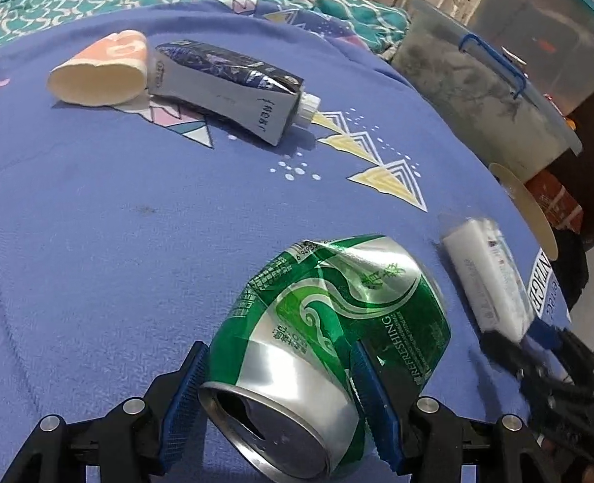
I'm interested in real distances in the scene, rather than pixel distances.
The Euclidean distance from the point at (59,304) to the point at (180,482) measures 97 mm.
Comparing the point at (181,388) with the point at (141,369), the nearer to the camera is the point at (181,388).
The camera sees the point at (344,292) at a depth of 111 mm.
From the viewpoint of this photo, the point at (515,175) is 515 mm away.
The point at (180,482) sits 86 mm from the camera.
